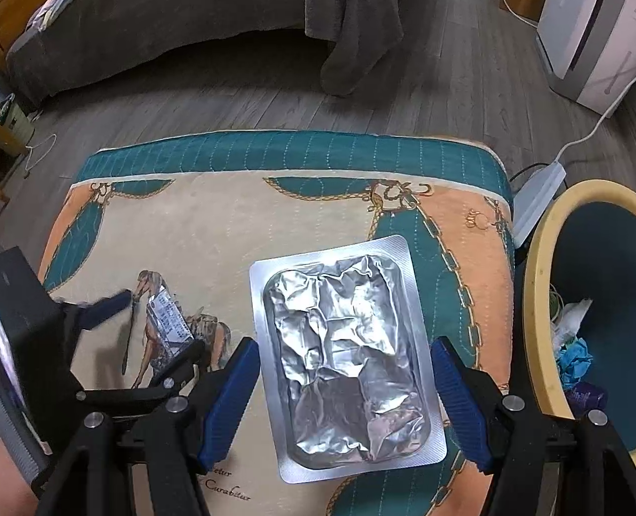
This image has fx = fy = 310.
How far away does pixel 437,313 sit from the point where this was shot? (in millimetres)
194
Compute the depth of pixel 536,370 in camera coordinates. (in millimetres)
143
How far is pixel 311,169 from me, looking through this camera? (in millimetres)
249
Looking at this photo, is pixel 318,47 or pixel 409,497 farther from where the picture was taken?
pixel 318,47
